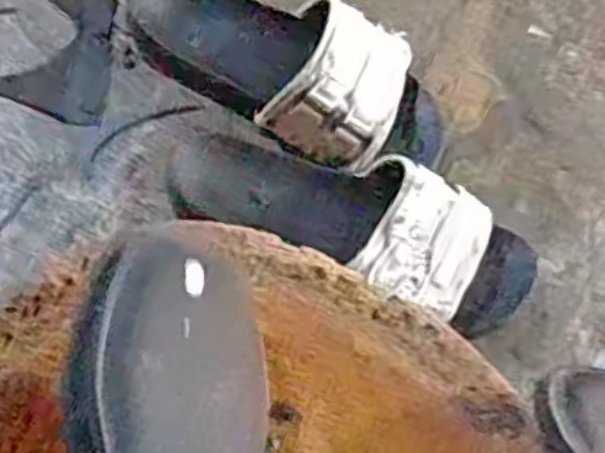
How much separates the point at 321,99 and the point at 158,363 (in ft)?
0.841

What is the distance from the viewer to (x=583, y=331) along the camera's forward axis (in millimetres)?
639

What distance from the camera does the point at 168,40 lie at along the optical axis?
65.8cm

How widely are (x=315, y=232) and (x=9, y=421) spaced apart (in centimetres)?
25.5

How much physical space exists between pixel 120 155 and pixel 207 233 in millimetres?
143

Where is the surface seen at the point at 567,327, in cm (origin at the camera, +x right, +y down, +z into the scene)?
(18.3, 7.2, 63.9)

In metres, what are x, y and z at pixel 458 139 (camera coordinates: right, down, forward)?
(0.115, -0.067, 0.683)

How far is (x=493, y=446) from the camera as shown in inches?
19.76

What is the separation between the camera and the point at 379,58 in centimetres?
63.1

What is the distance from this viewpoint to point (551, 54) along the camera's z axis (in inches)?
29.20

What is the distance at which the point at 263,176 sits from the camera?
2.032 feet

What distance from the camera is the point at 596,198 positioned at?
693mm

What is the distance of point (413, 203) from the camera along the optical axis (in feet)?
1.843

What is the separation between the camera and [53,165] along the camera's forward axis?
60.7 centimetres

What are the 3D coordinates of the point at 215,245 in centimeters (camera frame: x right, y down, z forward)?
(-5.4, 1.2, 50.9)
